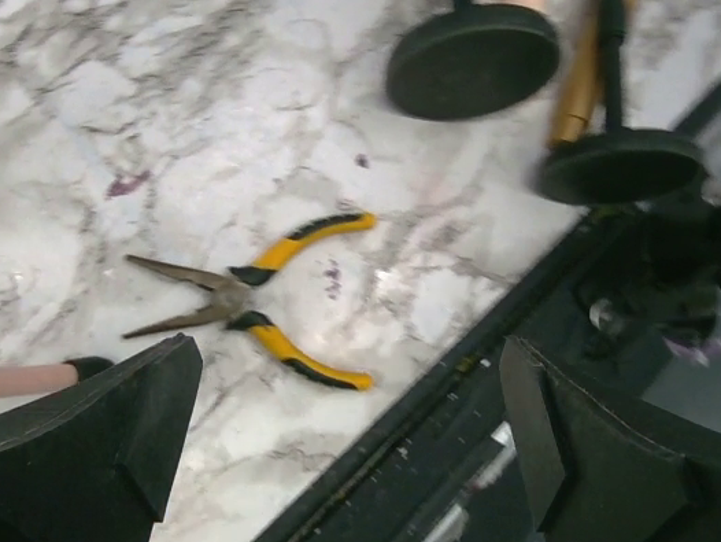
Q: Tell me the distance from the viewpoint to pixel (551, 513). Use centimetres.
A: Close to 11.3 cm.
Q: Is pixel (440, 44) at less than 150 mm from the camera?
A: Nope
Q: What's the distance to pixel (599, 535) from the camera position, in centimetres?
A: That's 9.0 cm.
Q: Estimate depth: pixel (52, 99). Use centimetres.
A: I'd estimate 29.6 cm.
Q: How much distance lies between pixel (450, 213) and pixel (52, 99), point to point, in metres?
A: Around 0.255 m, point to point.
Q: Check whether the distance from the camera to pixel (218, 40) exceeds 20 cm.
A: Yep
